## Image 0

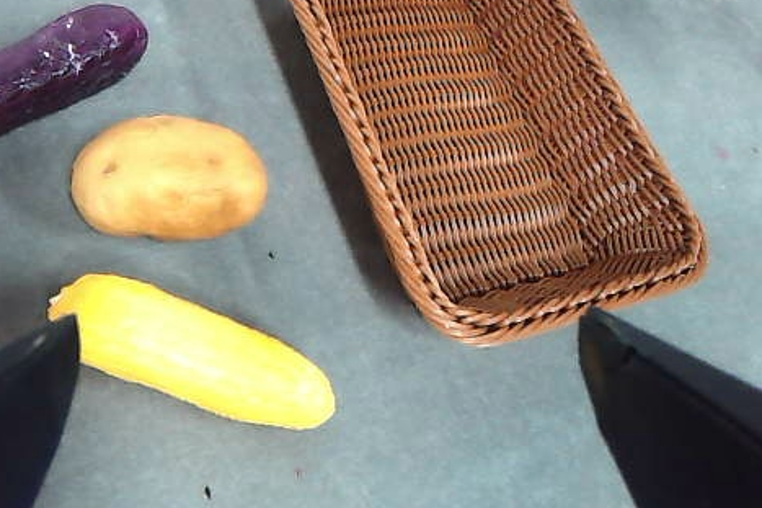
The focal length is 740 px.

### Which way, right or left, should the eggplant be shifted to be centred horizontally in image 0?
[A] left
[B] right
B

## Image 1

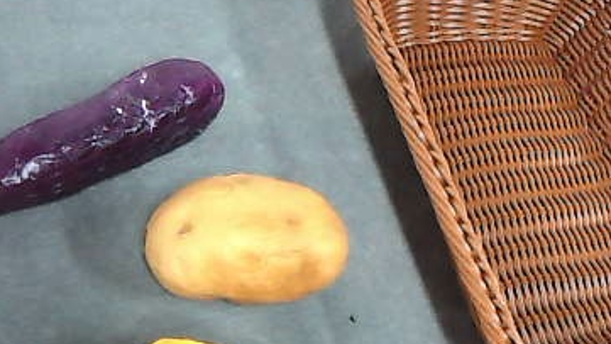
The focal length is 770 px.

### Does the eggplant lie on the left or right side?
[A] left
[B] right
A

